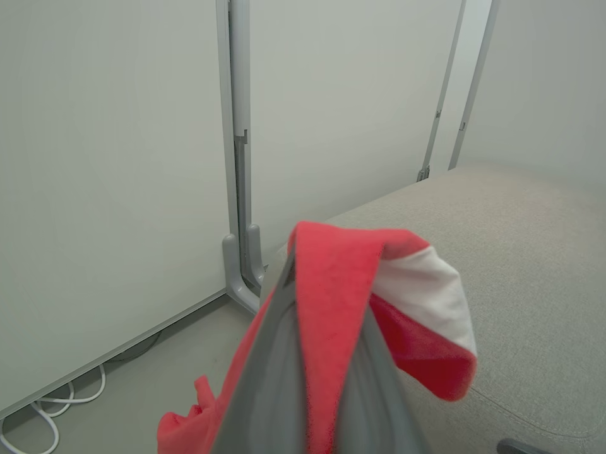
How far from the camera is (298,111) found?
0.82 meters

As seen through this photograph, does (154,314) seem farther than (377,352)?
Yes

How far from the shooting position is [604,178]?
1026mm

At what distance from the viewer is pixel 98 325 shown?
0.66 metres

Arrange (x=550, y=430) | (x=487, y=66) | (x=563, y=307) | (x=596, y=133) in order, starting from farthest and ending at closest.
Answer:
(x=487, y=66)
(x=596, y=133)
(x=563, y=307)
(x=550, y=430)

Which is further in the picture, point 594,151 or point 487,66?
point 487,66

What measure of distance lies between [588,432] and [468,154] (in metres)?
1.27

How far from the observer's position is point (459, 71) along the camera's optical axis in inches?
49.30

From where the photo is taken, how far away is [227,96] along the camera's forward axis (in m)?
0.67

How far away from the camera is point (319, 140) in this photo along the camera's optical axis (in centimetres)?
92.0

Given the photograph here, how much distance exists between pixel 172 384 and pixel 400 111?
1.15 meters

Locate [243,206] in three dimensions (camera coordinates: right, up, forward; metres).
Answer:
(-0.155, 0.055, 0.826)

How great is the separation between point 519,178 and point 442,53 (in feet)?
2.04

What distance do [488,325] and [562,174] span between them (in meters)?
1.09

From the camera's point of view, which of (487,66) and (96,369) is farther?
(487,66)

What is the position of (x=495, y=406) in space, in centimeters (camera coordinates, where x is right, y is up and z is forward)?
(22.1, -20.8, 33.7)

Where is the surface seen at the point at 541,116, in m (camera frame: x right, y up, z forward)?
(0.922, 0.427, 1.095)

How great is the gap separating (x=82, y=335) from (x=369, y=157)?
38.81 inches

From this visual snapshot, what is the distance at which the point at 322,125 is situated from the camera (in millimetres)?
902

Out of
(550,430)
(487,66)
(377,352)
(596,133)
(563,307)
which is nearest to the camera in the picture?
(377,352)

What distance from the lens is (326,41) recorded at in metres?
0.78

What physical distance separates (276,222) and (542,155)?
1086mm

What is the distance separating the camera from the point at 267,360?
62 mm
